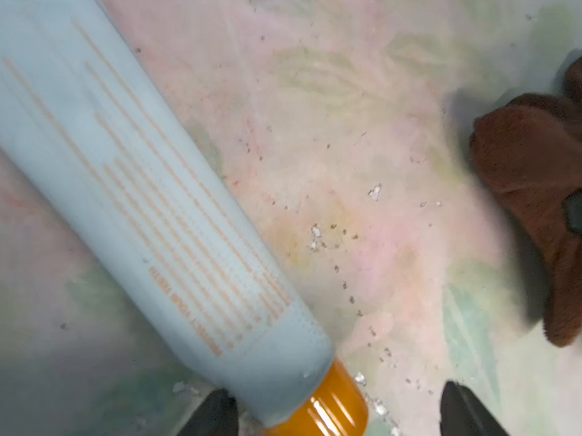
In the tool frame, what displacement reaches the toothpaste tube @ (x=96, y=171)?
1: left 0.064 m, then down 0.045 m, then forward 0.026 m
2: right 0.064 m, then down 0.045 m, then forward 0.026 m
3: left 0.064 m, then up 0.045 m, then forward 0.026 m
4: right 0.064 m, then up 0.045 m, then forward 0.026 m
3
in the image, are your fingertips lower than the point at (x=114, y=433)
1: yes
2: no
2
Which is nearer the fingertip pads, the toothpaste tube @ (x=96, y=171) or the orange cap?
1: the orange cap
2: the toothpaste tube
1
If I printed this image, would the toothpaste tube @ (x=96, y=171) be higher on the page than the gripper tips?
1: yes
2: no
1
